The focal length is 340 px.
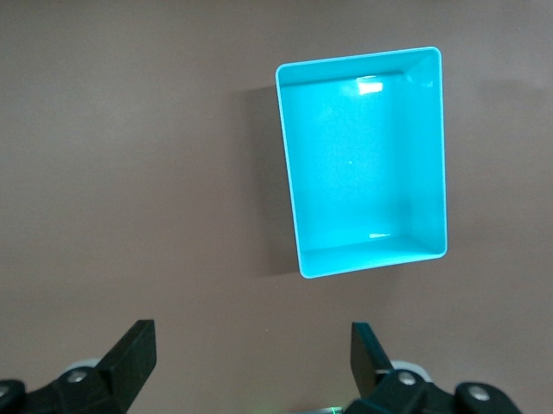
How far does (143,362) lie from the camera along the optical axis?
0.14 m

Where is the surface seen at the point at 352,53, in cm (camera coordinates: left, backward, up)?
(-12.6, -56.4, 26.2)

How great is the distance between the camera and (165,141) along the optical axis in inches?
22.31

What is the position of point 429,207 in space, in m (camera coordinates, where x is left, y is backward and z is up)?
(-0.252, -0.556, 0.002)

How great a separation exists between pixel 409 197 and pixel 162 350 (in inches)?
21.66

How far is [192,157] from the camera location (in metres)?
0.57

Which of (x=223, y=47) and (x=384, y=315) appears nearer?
(x=223, y=47)

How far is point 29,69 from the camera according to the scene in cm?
53.1

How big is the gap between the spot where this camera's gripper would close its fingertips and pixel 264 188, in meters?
0.44

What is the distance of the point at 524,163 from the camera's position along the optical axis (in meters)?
0.62

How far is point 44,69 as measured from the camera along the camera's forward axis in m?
0.53

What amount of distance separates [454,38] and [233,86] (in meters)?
0.39

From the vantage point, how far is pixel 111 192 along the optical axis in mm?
576

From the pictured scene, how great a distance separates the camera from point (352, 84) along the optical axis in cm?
57.3

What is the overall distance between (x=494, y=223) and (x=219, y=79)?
22.75 inches

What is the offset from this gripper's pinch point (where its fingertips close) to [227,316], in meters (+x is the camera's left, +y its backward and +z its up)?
(0.086, -0.470, -0.145)

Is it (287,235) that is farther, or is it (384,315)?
(384,315)

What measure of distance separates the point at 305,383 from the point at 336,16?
0.69 meters

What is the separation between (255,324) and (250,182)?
27.5 cm

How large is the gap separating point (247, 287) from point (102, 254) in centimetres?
26.7

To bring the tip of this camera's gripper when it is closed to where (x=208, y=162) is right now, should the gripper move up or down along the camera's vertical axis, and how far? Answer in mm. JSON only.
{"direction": "up", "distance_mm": 139}

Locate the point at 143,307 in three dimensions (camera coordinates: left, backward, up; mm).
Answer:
(252, -619, -185)

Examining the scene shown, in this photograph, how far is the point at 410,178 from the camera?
0.60 meters

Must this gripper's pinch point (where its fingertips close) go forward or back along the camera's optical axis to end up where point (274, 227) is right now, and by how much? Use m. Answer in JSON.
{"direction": "forward", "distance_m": 0.445}

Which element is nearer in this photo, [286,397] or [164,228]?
[164,228]
